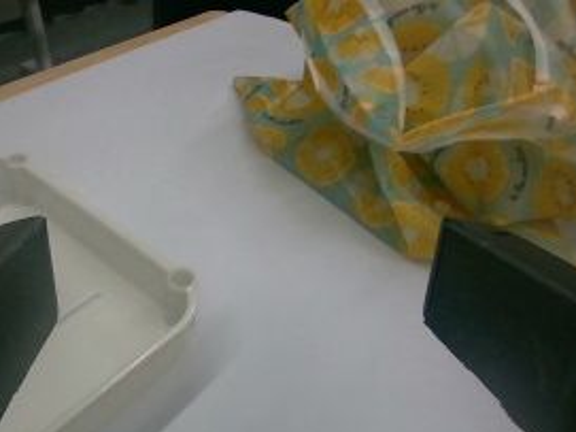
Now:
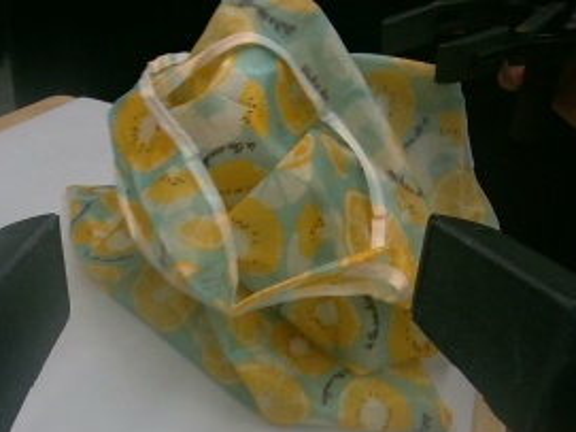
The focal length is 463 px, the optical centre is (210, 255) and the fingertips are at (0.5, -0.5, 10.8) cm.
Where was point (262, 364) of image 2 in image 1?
[413, 205]
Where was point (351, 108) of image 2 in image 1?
out of view
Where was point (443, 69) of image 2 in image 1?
out of view
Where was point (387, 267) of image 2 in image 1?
[550, 105]
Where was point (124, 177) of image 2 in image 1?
[310, 43]
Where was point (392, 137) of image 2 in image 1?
[568, 10]
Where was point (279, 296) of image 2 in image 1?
[441, 139]
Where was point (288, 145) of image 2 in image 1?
[467, 7]
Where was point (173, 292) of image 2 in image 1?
[336, 149]
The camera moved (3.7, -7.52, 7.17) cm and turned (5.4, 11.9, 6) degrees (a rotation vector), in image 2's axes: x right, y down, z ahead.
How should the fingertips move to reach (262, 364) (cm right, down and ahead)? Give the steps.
In image 1: (413, 205)
Lens distortion: small
Without the rotation = (413, 205) rotated by (-5.4, -11.9, -6) degrees = (302, 236)
Shift in y = 236 − 364 = -128 px
Pixels from centre = 236 − 255 = -19 px
Depth = (focal length × move down − pixels from centre × move ahead) ÷ shift = (463 × (-7.52) − (-19) × 7.17) ÷ (-128) = (-3481.76 − (-136.23)) ÷ (-128) = -3345.53 ÷ (-128) = 26.1 cm
Right of the camera = (x − centre x) × depth ÷ focal length = (262 − 210) × 26.1 ÷ 463 = 2.9 cm
Down from the camera = (y − centre y) × depth ÷ focal length = (364 − 255) × 26.1 ÷ 463 = 6.1 cm
From the fingertips = (right, down, depth) − fingertips = (2.9, 6.1, 26.1) − (0.5, -0.5, 10.8) = (2.4, 6.6, 15.3) cm
If I closed now, would that point be between the fingertips? no
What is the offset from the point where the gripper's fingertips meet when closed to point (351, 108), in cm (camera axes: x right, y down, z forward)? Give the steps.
In image 1: out of view, so can't triangulate
Depth by eye ≈ 26.2 cm
Right of the camera = (x − centre x) × depth ÷ focal length = (351 − 210) × 26.2 ÷ 463 = 8.0 cm
Down from the camera = (y − centre y) × depth ÷ focal length = (108 − 255) × 26.2 ÷ 463 = -8.3 cm
From the fingertips = (right, down, depth) − fingertips = (8.0, -8.3, 26.2) − (0.5, -0.5, 10.8) = (7.5, -7.8, 15.4) cm
If I closed now, would that point be between the fingertips? no
